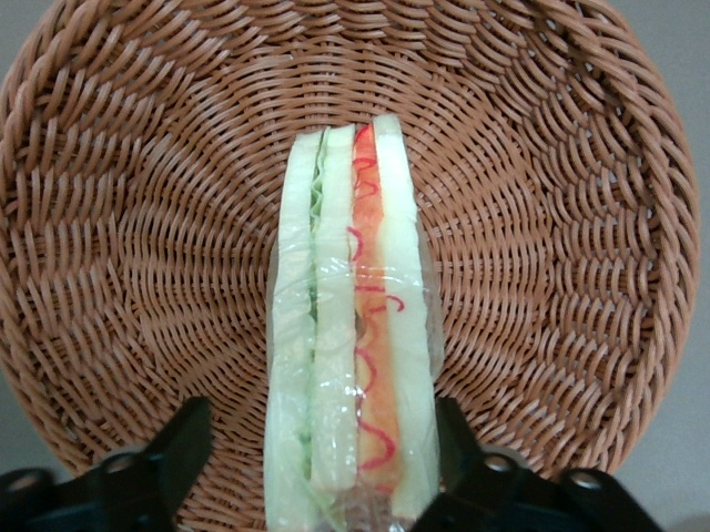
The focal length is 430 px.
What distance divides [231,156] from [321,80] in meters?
0.056

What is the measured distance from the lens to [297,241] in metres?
0.150

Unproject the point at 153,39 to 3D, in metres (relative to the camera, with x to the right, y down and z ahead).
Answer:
(-0.084, -0.096, 0.176)

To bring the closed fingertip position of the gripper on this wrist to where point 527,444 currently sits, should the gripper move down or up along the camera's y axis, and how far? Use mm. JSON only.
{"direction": "down", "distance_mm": 31}

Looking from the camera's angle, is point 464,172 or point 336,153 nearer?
point 336,153

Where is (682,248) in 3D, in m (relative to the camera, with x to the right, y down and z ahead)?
(0.125, -0.009, 0.164)

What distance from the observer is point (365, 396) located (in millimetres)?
123

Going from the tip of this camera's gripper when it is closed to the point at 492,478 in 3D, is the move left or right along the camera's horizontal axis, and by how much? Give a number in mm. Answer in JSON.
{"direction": "right", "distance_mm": 44}

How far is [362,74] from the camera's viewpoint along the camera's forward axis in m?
0.198

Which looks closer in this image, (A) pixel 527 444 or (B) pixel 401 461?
(B) pixel 401 461

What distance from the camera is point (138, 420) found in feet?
0.713

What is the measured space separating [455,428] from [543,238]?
120 millimetres

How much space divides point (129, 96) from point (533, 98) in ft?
0.575

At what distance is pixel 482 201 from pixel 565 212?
3.8cm

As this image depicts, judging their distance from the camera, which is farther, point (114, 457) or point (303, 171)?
point (303, 171)

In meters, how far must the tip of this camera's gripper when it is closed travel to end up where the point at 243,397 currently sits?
0.086

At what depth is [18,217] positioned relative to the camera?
0.180 meters

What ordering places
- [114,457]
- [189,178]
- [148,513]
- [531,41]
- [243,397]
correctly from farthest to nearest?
[243,397]
[189,178]
[531,41]
[114,457]
[148,513]

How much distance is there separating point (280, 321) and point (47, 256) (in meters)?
0.131

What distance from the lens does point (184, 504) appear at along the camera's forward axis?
0.213 m

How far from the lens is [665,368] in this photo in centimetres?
17.3

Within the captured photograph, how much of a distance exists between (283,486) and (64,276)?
0.154 meters

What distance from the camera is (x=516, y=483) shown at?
0.101 meters

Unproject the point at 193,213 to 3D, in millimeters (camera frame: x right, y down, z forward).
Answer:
(-82, -29, 213)

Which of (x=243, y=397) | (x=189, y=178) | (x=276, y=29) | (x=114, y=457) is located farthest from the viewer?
(x=243, y=397)

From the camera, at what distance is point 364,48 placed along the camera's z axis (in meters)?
0.194

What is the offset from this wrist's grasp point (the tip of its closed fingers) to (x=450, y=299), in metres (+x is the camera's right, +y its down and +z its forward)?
(0.060, -0.038, 0.056)
